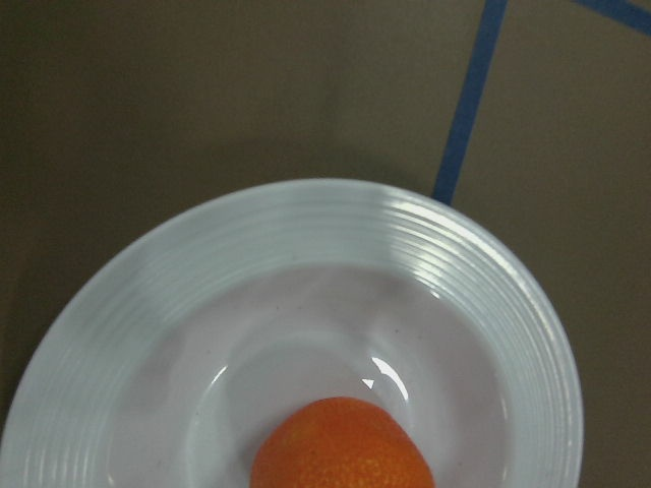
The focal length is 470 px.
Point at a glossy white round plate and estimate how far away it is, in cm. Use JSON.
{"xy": [204, 264], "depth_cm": 15.4}
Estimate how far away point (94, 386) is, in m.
0.155
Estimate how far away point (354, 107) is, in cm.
19.7
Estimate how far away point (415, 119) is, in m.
0.203
